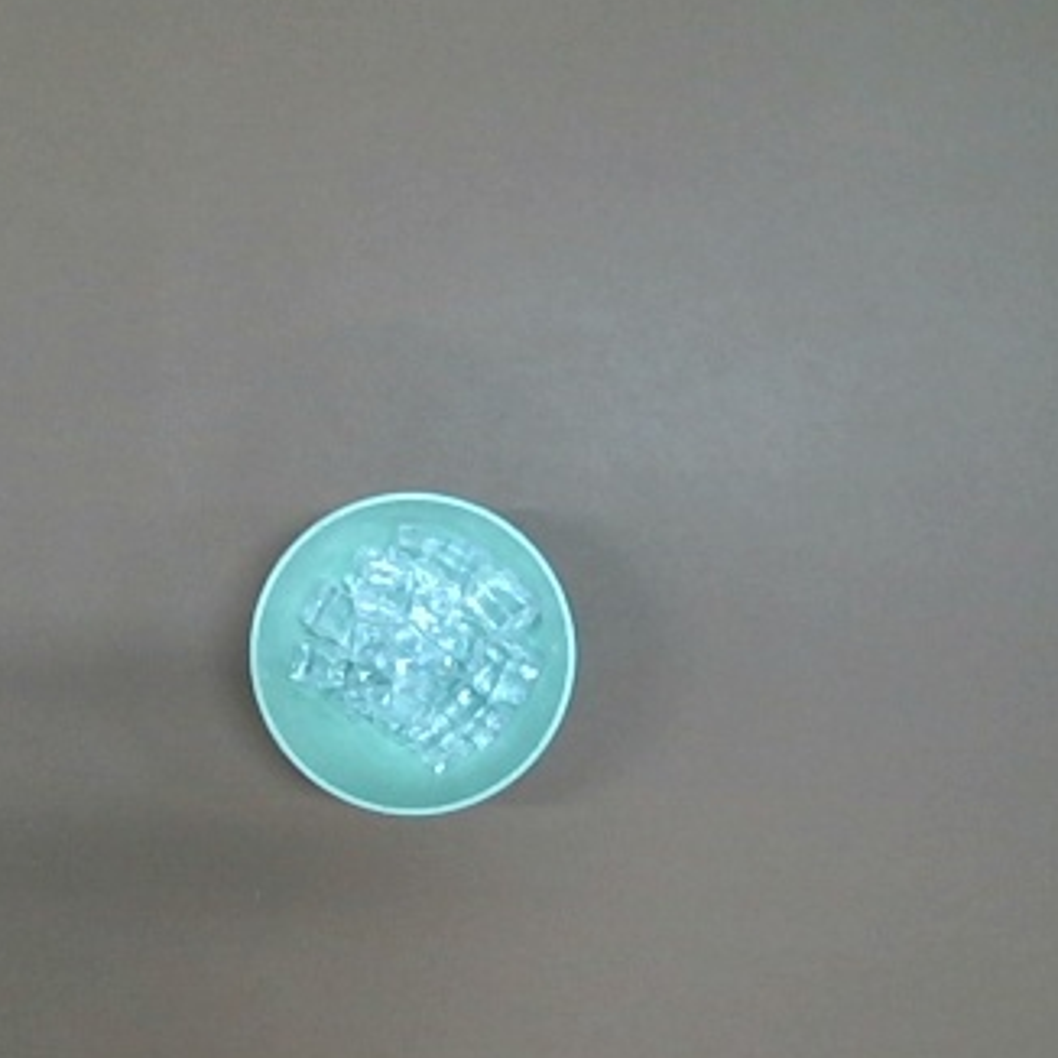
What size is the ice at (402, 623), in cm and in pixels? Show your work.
True size ≈ 9.6 cm
Opposite edges: (336, 581), (524, 703)
Size in the image = √((524 - 336)² + (703 - 581)²) = 224 px
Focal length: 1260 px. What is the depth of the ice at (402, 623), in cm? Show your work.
Depth = focal length × true size / size in the image = 1260 × 9.6 / 224 = 54.0 cm
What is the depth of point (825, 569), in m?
0.562
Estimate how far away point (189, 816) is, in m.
0.577
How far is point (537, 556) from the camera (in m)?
0.517
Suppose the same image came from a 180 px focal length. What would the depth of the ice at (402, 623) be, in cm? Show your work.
Depth = focal length × true size / size in the image = 180 × 9.6 / 224 = 7.7 cm
